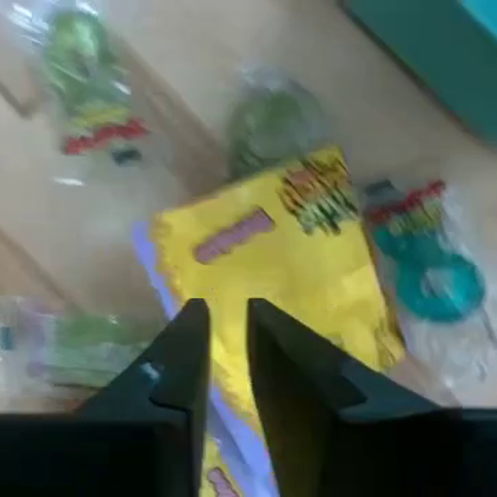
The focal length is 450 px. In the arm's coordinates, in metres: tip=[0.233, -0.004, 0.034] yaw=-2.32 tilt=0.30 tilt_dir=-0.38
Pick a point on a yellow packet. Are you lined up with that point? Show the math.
Yellow packet: pixel (287, 269)
Spot straight below the gripper: (239, 310)
Gap right in the picture ≈ 0.013 m
Gap up in the picture ≈ 0.011 m
Picture right, in the arm's axes = (cos(yaw), sin(yaw)) = (cos(-2.32), sin(-2.32)) = (-0.681, -0.732)
Picture up, in the arm's axes = (-sin(yaw), cos(yaw)) = (0.732, -0.681)
Move = gap right × picture right + gap up × picture up = 0.013 × (-0.681, -0.732) + 0.011 × (0.732, -0.681) = (-0.001, -0.017) m
Goal = tip + move = (0.233, -0.004) + (-0.001, -0.017) = (0.232, -0.021) m
Distance to move = √((-0.001)² + (-0.017)²) = 0.017 m
Lined up (within 0.02 m)? 0.017 < 0.02, so yes
